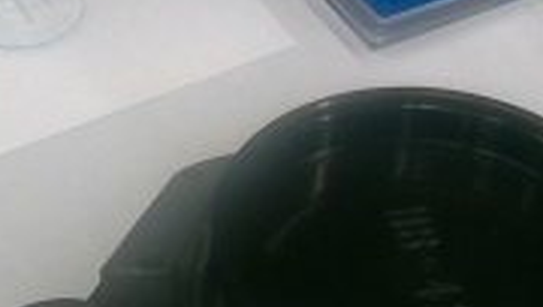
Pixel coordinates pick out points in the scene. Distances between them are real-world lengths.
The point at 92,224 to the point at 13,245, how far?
18 mm

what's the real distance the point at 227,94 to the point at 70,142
47 mm

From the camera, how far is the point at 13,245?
166 mm

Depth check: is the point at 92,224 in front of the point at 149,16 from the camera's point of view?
yes

